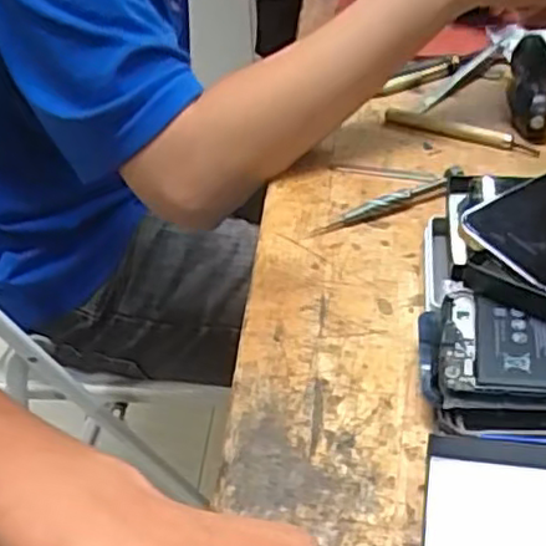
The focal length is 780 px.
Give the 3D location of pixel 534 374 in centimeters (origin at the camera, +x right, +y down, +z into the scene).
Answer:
(12.7, 5.0, 37.4)

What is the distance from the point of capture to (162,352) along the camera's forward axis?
799 millimetres

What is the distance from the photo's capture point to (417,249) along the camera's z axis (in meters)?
0.511

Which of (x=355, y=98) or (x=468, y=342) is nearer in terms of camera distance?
(x=468, y=342)

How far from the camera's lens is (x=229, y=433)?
1.286 ft

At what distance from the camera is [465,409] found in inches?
14.78

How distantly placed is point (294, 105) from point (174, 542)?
0.394 metres

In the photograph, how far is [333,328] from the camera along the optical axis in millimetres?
455

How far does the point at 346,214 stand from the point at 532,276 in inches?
6.76

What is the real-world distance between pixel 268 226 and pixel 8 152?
29.0 centimetres

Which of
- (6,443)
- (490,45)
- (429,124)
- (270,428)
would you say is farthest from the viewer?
(490,45)

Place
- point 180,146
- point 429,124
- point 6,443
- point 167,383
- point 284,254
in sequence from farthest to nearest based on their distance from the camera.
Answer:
point 167,383 > point 429,124 > point 180,146 > point 284,254 > point 6,443

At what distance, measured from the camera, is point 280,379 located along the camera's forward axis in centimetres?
42.3

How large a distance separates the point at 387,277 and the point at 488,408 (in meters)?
0.136

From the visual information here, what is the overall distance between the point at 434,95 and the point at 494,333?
33.7cm

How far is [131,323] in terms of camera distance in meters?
0.773

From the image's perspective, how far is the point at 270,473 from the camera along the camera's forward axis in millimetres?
369

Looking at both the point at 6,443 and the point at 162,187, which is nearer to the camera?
the point at 6,443

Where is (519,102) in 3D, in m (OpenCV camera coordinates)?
(0.185, -0.126, 0.598)

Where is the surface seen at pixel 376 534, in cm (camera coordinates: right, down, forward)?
(4.7, 11.8, 34.1)

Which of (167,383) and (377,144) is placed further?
(167,383)

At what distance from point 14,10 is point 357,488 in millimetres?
403

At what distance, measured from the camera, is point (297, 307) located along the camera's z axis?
471mm
